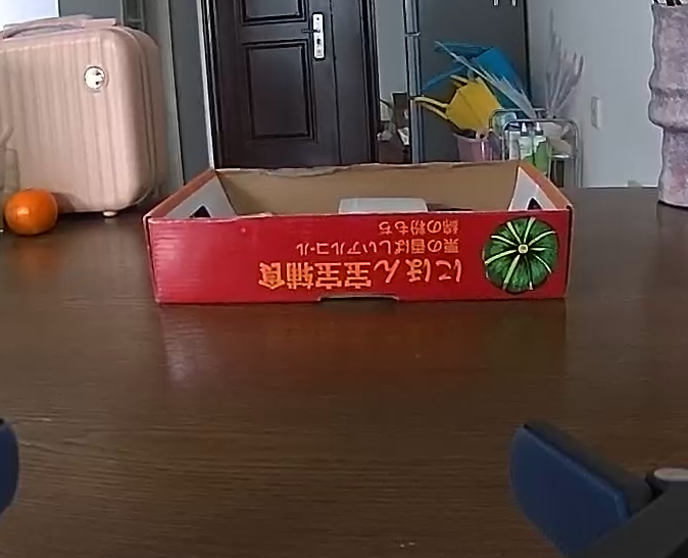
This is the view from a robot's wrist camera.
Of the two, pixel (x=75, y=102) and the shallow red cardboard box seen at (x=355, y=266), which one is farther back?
That would be pixel (x=75, y=102).
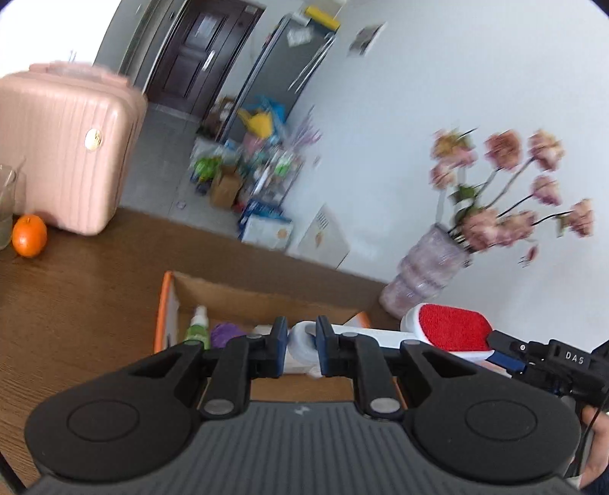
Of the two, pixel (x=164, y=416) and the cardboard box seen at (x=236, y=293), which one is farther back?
That would be the cardboard box seen at (x=236, y=293).
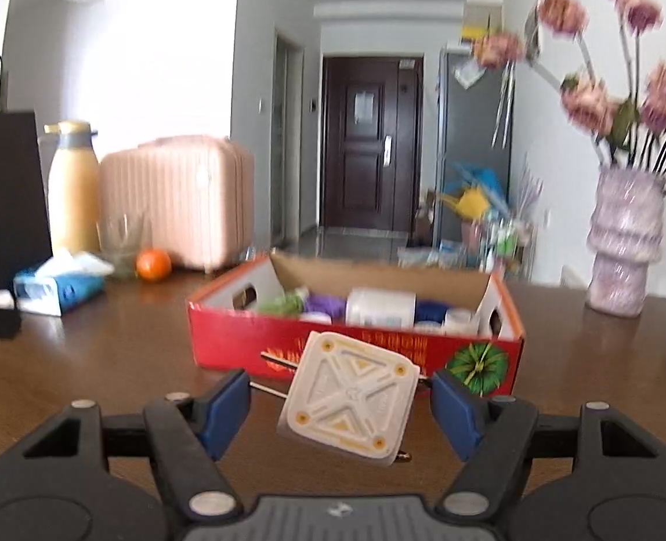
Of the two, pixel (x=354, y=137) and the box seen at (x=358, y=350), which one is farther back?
That would be pixel (x=354, y=137).
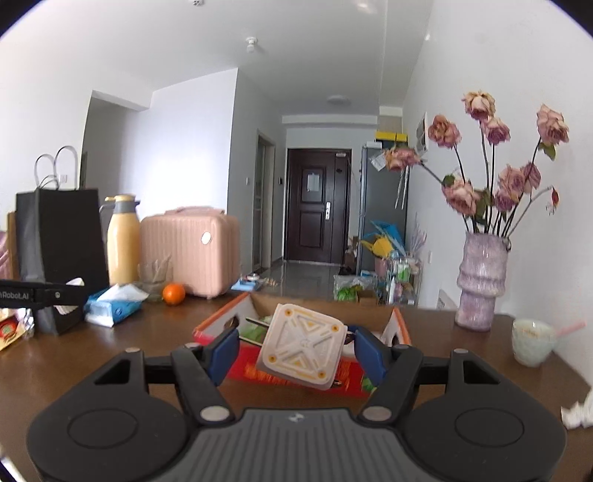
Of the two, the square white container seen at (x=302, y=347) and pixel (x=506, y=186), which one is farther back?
That would be pixel (x=506, y=186).
